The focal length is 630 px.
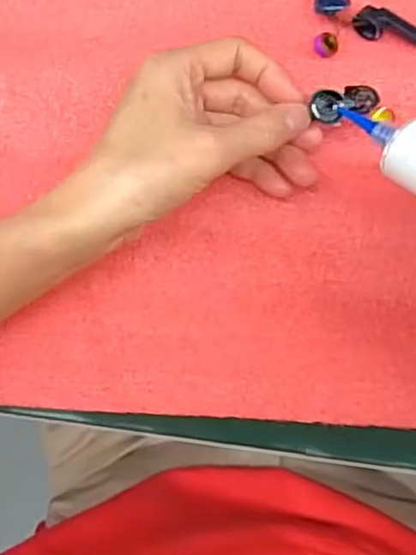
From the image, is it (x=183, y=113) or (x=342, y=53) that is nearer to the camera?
(x=183, y=113)

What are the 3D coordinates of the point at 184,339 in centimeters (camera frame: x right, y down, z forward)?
(-1.3, 2.9, 32.1)

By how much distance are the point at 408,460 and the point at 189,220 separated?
6.09 inches

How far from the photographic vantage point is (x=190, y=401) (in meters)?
0.324

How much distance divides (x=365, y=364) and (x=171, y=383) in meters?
0.092

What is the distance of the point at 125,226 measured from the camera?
255 millimetres

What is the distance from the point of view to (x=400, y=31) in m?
0.295

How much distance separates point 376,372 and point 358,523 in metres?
0.080

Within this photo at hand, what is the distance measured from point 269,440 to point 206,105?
17.0 centimetres

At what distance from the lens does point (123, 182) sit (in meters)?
0.246

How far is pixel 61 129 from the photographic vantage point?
12.35 inches

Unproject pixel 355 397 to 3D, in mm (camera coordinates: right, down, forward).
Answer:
(67, 54, 321)

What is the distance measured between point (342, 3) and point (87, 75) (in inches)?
5.07

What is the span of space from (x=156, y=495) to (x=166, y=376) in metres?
0.070

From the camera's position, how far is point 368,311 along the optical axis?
317 mm

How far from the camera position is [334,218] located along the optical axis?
0.313m

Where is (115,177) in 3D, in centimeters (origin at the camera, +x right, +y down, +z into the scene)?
(-3.7, -4.0, 24.7)

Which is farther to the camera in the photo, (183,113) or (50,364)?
(50,364)

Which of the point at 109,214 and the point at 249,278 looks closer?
the point at 109,214

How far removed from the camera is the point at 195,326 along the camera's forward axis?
1.050 feet

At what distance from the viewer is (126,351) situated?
32.1 centimetres
